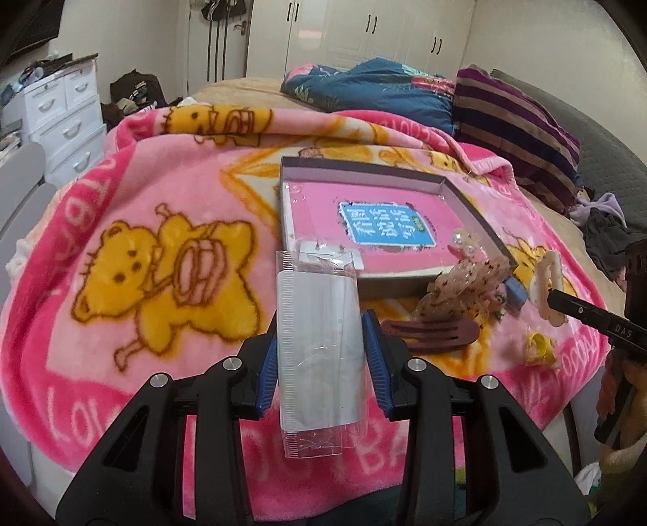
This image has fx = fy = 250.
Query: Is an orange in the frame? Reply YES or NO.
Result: NO
Query: Find the distance between the shallow grey box located at (404, 226) and the camera. If something is missing from the image, reply 'not visible'.
Result: 327 millimetres from the camera.
Query: For this image, determine the depth of point (360, 156).
Result: Roughly 480 millimetres from the viewpoint.
Query: Estimate the distance between the camera and the pink bear-print blanket located at (134, 251). If something is missing from the image, reply 'not visible'.
Result: About 222 millimetres from the camera.
Query: In this picture, how far from the camera is point (498, 268)?
Result: Point (498, 268) sits about 192 millimetres away.
Query: What distance separates the dark brown clip located at (429, 336) from the camera? If something is missing from the image, reply 'not visible'.
Result: Maybe 207 millimetres.
